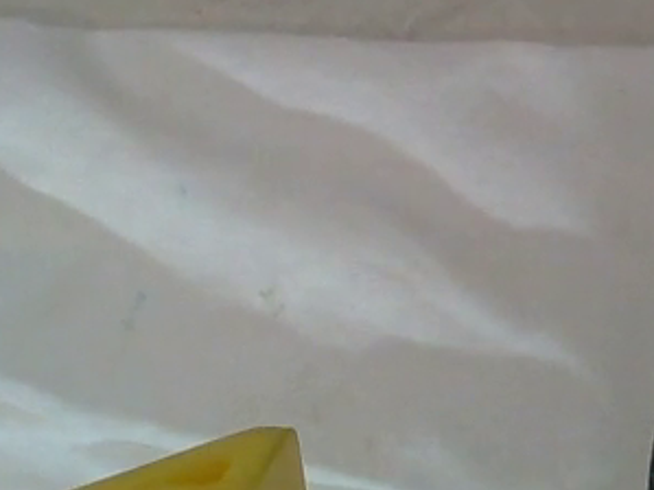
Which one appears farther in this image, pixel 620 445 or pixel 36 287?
pixel 36 287

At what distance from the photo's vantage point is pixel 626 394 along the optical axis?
17.3 centimetres

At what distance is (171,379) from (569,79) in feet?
0.39

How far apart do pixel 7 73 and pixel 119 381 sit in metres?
0.10

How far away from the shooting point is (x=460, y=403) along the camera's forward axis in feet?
0.62

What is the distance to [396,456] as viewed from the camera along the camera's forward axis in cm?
19.4

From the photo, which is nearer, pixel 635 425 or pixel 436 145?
pixel 635 425

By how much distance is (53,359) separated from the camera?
23.7 cm

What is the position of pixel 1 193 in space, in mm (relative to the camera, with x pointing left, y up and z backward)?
(89, 15, -254)

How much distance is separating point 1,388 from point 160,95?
86 mm

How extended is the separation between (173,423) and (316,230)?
57 millimetres

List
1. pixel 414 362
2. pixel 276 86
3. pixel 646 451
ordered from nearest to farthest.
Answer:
pixel 646 451 → pixel 414 362 → pixel 276 86

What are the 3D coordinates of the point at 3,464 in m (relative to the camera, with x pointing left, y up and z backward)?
(0.080, -0.054, -0.239)

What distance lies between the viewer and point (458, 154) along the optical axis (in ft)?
0.64

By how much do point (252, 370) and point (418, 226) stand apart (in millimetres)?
52

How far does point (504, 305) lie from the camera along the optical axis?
0.614 feet

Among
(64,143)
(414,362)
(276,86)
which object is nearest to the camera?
(414,362)

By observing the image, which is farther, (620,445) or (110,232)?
(110,232)

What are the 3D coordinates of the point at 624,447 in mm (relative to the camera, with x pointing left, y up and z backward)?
(-60, -41, -172)

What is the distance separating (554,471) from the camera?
178 mm

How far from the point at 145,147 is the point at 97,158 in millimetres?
15

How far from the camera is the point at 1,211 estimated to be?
0.830 ft

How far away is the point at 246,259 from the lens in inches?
8.54
